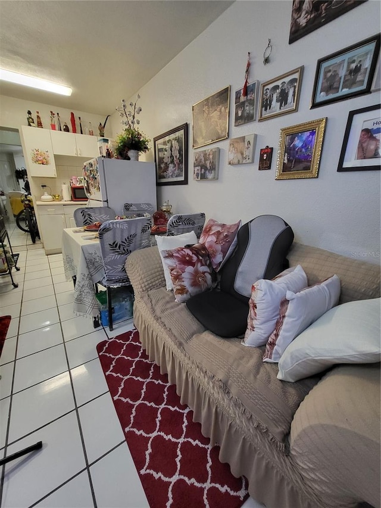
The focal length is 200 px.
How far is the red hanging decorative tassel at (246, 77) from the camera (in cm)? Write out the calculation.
Edges: (249, 52), (244, 97)
True size ~ 35.9 cm
Size in pixels = sqrt((249 - 244)**2 + (97 - 52)**2) = 45 px
Depth = focal length * true size / size in pixels = 200 * 35.9 / 45 = 159.6 cm
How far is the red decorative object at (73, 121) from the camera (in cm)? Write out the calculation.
Edges: (71, 112), (74, 133)
True size ~ 40.1 cm
Size in pixels = sqrt((74 - 71)**2 + (133 - 112)**2) = 21 px
Depth = focal length * true size / size in pixels = 200 * 40.1 / 21 = 381.9 cm
